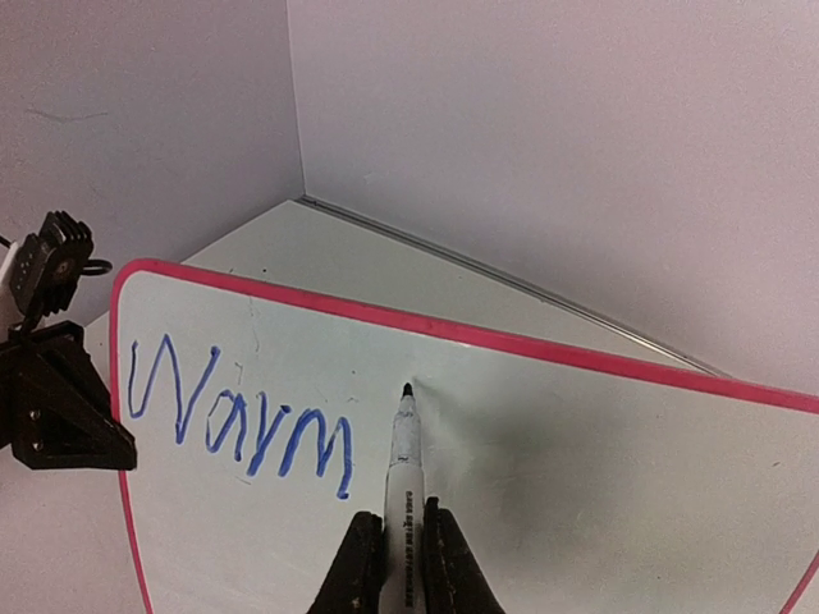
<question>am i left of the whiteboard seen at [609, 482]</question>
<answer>Yep.</answer>
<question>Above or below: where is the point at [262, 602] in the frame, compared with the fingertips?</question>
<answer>Below.</answer>
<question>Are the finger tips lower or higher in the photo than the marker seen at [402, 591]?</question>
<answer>Higher.</answer>
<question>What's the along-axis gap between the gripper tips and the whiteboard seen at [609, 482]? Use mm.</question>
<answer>31 millimeters.</answer>
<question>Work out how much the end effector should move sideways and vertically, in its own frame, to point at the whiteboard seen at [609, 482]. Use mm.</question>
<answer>Right by 71 millimeters; down by 27 millimeters.</answer>
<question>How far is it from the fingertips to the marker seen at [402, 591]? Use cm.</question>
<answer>2.4 centimeters.</answer>
